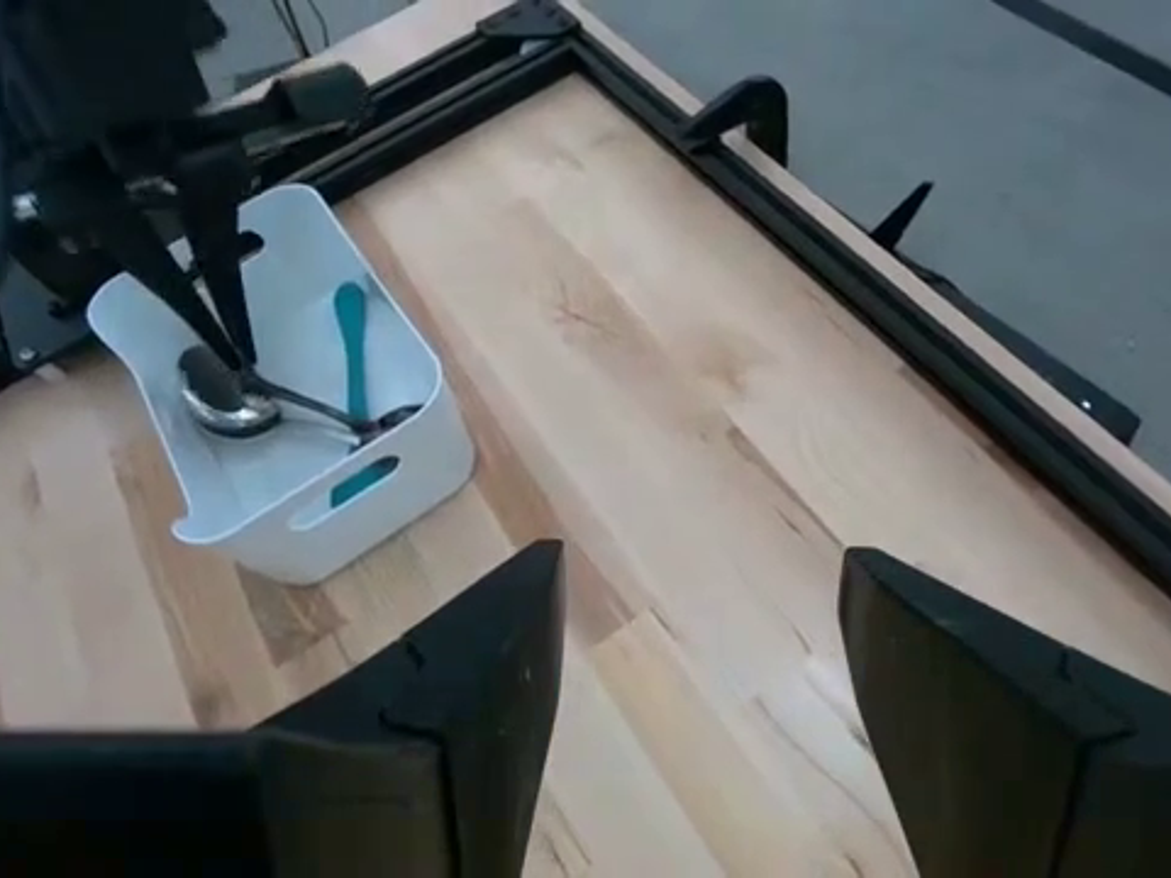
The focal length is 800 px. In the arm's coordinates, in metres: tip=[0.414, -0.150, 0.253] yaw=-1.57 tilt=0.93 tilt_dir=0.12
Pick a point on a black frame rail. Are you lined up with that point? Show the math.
Black frame rail: at (969, 386)
Spot straight below the gripper: (753, 821)
Gap right in the image ≈ 0.124 m
Gap up in the image ≈ 0.198 m
Image right, in the arm's axes = (cos(yaw), sin(yaw)) = (cos(-1.57), sin(-1.57)) = (0.001, -1.000)
Image up, in the arm's axes = (-sin(yaw), cos(yaw)) = (1.000, 0.001)
Move = gap right · image right + gap up · image up = 0.124 · (0.001, -1.000) + 0.198 · (1.000, 0.001) = (0.198, -0.124) m
Goal = tip + move = (0.414, -0.150) + (0.198, -0.124) = (0.612, -0.274) m
Length of the move = √(0.198² + (-0.124)²) = 0.234 m
Lined up (within 0.02 m)? 0.234 ≥ 0.02, so no
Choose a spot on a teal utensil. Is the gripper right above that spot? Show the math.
Teal utensil: at (352, 342)
Spot straight below the gripper: (753, 821)
Gap right in the image ≈ -0.218 m
Gap up in the image ≈ 0.258 m
Image right, in the arm's axes = (cos(yaw), sin(yaw)) = (cos(-1.57), sin(-1.57)) = (0.001, -1.000)
Image up, in the arm's axes = (-sin(yaw), cos(yaw)) = (1.000, 0.001)
Move = gap right · image right + gap up · image up = -0.218 · (0.001, -1.000) + 0.258 · (1.000, 0.001) = (0.258, 0.218) m
Goal = tip + move = (0.414, -0.150) + (0.258, 0.218) = (0.672, 0.068) m
Length of the move = √(0.258² + 0.218²) = 0.338 m
Lined up (within 0.02 m)? 0.338 ≥ 0.02, so no
